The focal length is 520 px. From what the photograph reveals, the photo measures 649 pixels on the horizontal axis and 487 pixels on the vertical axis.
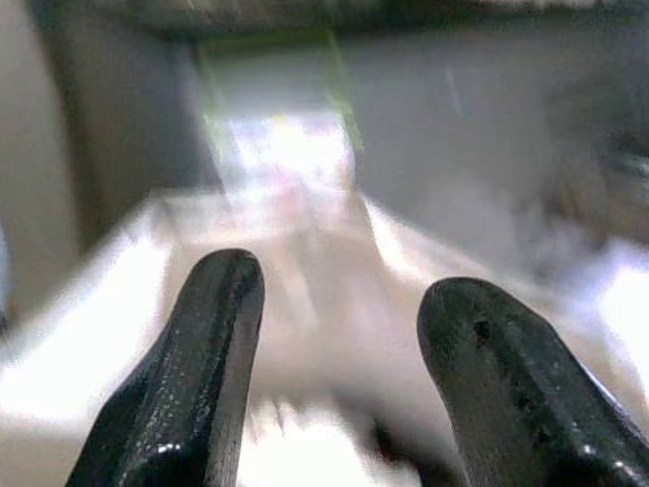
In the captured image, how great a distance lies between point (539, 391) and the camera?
65mm

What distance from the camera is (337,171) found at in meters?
0.593

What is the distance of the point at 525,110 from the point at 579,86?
0.139 meters

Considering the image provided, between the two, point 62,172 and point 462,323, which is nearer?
point 462,323

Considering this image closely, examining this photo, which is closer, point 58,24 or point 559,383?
point 559,383

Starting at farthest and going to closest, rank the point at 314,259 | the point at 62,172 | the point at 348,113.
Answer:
the point at 62,172
the point at 348,113
the point at 314,259

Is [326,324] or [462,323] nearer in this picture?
[462,323]

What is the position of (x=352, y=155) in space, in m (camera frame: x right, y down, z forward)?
(0.035, -0.116, 0.690)

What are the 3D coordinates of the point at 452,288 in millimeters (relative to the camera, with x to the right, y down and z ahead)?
(22, 8, 93)

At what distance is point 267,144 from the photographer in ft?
1.969

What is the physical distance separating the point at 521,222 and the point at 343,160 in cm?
56.7

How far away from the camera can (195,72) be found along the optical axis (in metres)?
0.522

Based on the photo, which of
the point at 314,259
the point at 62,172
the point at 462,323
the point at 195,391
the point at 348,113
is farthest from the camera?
the point at 62,172

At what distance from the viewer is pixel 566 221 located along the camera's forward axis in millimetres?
1043

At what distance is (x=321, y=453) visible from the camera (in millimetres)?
473

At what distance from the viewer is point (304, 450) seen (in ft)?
1.552

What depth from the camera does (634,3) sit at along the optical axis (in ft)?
3.055

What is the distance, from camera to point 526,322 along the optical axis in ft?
0.254

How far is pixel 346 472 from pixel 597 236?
76.5cm

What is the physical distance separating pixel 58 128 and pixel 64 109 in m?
0.035

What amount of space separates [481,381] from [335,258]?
32.8 centimetres

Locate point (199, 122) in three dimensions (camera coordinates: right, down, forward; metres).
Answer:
(-0.132, -0.127, 0.541)

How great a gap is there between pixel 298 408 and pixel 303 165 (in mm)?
257
